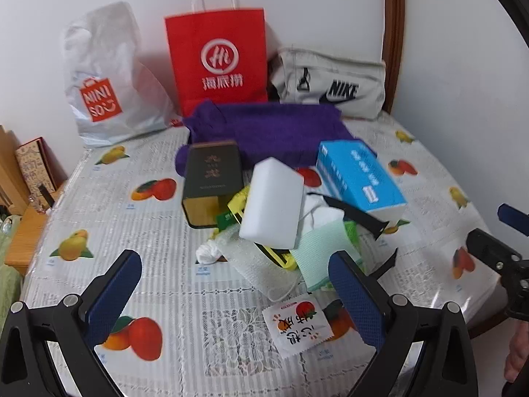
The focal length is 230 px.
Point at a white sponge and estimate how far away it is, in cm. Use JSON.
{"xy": [276, 188], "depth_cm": 21.6}
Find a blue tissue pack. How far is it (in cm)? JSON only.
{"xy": [351, 173], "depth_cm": 29.0}
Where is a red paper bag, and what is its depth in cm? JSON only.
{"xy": [217, 50], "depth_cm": 44.5}
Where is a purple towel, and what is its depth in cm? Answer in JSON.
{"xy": [286, 132], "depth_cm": 47.8}
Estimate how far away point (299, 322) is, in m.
0.20
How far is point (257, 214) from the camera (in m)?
0.21
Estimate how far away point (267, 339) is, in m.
0.19
